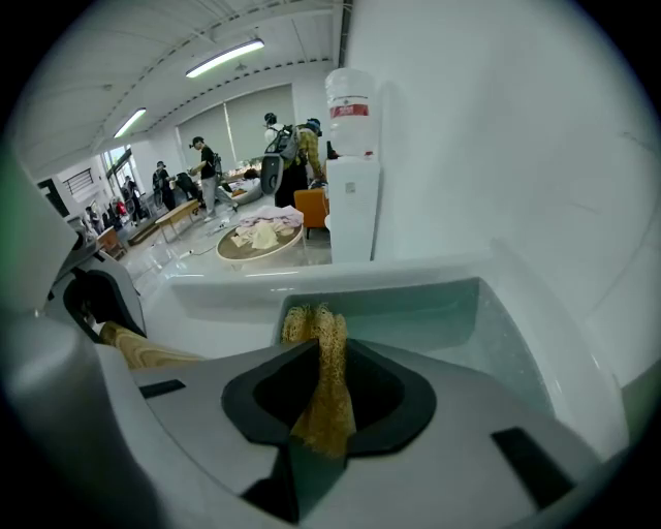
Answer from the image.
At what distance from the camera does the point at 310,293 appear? 13.9 centimeters
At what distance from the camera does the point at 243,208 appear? 280.4 centimeters
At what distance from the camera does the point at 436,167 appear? 33.4 centimeters
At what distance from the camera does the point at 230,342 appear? 13.7 centimeters
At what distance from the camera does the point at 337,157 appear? 78.5 centimeters
